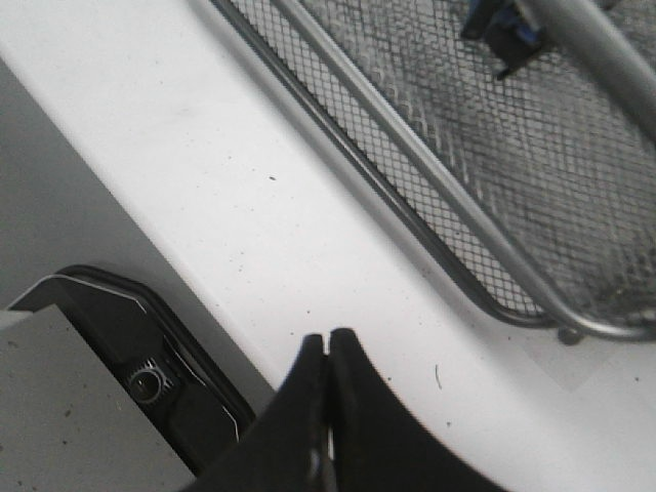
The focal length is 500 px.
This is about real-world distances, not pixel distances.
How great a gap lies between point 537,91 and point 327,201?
107 millimetres

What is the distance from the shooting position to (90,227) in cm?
99.9

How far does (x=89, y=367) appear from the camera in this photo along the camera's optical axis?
0.731 meters

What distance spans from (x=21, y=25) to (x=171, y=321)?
28.52 inches

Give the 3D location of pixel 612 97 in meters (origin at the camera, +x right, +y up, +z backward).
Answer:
(0.052, 0.024, -0.091)

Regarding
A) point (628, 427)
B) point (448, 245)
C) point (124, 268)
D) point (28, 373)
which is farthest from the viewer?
point (124, 268)

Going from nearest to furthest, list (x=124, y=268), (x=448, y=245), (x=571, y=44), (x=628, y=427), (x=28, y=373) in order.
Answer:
(x=571, y=44) → (x=448, y=245) → (x=628, y=427) → (x=28, y=373) → (x=124, y=268)

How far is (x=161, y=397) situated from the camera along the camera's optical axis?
87.5 cm

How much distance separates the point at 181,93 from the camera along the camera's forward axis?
0.239 m

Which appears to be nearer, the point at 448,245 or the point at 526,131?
the point at 448,245

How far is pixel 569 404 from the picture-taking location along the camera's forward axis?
0.728 feet

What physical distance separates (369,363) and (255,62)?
0.611ft

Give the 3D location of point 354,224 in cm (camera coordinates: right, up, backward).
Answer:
(1.3, 0.4, -23.1)

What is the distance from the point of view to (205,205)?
0.233 m

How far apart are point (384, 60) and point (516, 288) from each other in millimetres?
117

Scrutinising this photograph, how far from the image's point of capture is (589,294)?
17.9 cm

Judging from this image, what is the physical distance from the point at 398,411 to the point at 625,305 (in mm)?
127

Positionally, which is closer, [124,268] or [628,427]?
[628,427]

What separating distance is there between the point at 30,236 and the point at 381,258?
98.0 centimetres

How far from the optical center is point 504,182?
22.3cm

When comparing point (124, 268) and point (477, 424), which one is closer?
point (477, 424)

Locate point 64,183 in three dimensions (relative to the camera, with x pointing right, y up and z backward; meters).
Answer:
(-0.518, 0.100, -1.010)

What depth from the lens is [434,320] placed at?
226 mm
